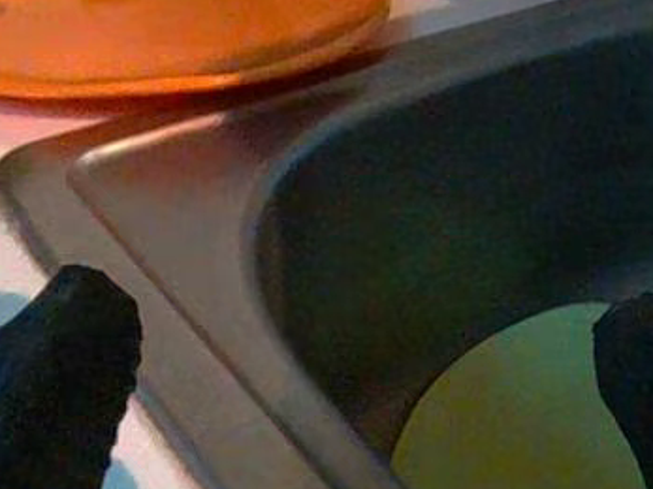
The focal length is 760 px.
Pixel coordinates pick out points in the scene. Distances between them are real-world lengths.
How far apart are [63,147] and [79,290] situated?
190 millimetres

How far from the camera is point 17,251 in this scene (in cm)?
22.6

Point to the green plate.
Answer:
(537,456)

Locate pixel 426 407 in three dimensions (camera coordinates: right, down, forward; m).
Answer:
(0.051, 0.083, 0.383)

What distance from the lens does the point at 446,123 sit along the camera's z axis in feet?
1.081

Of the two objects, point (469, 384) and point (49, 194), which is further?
point (469, 384)

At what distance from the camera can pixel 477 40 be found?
355 millimetres

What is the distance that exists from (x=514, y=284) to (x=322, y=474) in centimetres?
27.0

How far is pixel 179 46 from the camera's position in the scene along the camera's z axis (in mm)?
335

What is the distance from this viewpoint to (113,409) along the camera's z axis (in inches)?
3.58

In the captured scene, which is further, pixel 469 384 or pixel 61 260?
pixel 469 384

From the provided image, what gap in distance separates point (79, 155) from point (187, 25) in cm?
11.8

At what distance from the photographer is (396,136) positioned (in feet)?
1.029

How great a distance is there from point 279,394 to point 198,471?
28mm

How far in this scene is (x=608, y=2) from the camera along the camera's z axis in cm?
39.4

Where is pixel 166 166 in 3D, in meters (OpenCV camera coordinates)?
(-0.055, -0.027, 0.264)

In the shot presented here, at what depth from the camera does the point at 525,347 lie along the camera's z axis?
0.409 m

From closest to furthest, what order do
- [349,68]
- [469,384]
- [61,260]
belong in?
[61,260], [349,68], [469,384]
